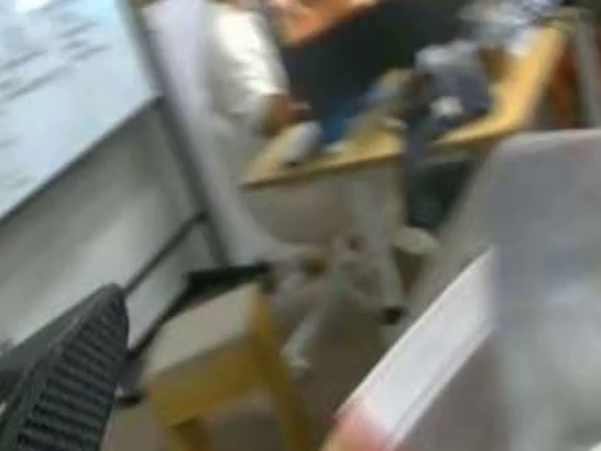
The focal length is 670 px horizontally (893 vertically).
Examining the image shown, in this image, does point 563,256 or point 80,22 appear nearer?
point 563,256

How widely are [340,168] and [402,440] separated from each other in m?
1.197

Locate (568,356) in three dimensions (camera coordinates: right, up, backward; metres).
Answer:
(0.164, -0.060, -0.401)

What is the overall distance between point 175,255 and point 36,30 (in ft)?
3.326

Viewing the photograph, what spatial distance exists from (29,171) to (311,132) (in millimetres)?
1290

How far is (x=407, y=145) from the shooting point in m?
1.418

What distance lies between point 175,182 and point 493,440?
9.826 ft

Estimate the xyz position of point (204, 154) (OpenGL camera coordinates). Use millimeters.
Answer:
(-442, 247, -3144)

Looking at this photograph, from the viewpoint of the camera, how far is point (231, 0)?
224.5 centimetres

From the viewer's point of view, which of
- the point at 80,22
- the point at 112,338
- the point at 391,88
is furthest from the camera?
the point at 80,22

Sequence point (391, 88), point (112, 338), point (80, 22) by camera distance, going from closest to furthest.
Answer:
1. point (112, 338)
2. point (391, 88)
3. point (80, 22)

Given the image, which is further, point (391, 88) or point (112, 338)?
point (391, 88)

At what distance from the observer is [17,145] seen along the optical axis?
241.9 centimetres

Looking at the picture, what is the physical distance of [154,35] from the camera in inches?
117.09

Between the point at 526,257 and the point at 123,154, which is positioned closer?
the point at 526,257

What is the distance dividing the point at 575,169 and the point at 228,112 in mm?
1918

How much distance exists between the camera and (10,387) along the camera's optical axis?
91 mm

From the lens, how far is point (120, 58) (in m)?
2.826

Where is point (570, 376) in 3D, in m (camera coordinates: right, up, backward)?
(0.166, -0.069, -0.403)

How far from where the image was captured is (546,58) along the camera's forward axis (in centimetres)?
139.2

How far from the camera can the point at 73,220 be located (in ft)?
9.207

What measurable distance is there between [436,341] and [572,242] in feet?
0.360

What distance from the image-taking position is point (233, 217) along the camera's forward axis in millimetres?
3231
